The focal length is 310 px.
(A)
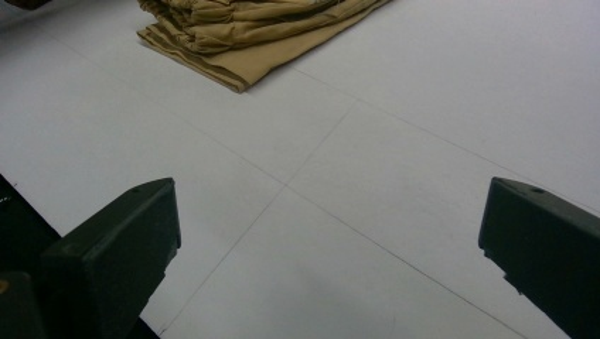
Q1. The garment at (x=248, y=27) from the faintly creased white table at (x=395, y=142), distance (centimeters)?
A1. 15.6

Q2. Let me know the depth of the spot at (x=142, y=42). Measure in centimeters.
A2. 28.7

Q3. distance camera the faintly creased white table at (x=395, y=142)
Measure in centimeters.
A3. 21.6

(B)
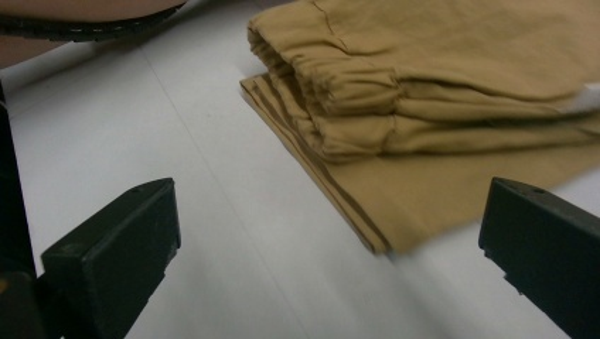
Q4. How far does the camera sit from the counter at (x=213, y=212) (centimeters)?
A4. 16.4

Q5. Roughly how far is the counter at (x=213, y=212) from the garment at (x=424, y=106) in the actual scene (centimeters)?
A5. 11.8

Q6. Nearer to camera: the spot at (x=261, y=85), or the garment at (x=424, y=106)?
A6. garment at (x=424, y=106)

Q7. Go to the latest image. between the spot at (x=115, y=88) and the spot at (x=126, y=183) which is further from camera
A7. spot at (x=115, y=88)

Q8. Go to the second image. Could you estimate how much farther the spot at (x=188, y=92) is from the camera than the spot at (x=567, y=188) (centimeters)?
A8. 6.4

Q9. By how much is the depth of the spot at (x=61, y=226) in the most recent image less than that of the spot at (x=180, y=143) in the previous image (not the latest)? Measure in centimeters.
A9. 4.7

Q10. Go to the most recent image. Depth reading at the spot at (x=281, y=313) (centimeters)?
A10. 13.7

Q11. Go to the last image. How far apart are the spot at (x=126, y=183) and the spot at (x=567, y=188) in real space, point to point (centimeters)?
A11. 22.9

